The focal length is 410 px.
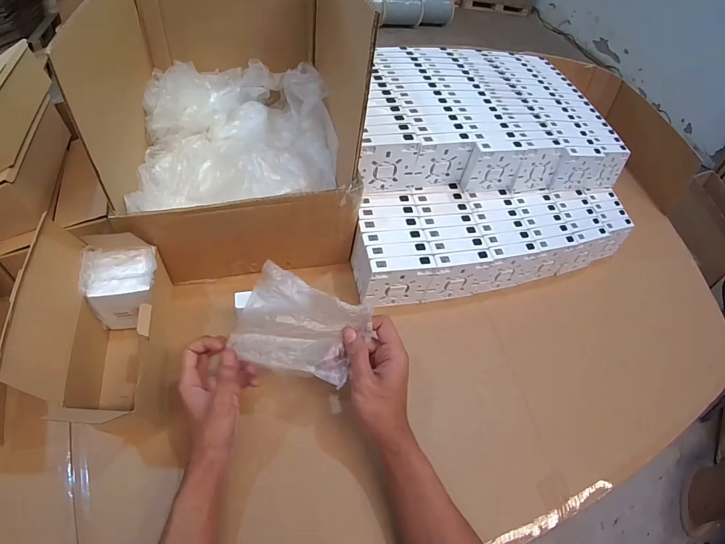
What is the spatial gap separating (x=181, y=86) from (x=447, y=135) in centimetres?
37.6

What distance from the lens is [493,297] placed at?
61.3cm

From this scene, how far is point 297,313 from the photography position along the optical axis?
40.8 cm

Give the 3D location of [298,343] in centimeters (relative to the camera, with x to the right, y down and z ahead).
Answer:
(-6.6, 7.5, 42.5)

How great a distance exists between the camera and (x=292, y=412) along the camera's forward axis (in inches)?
18.42

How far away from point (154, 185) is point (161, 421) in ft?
1.029

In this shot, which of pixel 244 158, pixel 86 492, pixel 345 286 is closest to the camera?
pixel 86 492

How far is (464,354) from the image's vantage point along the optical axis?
1.849 feet

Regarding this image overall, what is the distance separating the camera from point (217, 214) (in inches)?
17.62

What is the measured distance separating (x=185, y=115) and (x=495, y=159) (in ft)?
1.485

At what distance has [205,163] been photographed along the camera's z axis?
540 mm

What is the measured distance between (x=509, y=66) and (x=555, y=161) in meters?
0.257

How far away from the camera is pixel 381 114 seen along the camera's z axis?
54.1 centimetres

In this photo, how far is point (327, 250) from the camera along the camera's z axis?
22.06 inches

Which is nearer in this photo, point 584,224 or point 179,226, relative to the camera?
point 179,226

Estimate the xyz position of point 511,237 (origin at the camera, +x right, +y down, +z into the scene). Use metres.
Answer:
(0.219, -0.050, 0.571)

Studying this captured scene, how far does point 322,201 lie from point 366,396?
0.752 ft

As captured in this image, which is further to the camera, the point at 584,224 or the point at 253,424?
the point at 584,224

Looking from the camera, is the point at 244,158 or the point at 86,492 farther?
the point at 244,158

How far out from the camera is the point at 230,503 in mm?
388

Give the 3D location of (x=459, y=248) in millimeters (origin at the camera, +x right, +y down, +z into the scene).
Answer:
(131, -31, 542)

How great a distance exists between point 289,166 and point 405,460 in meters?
0.395

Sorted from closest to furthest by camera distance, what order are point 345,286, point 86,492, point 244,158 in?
point 86,492 < point 244,158 < point 345,286
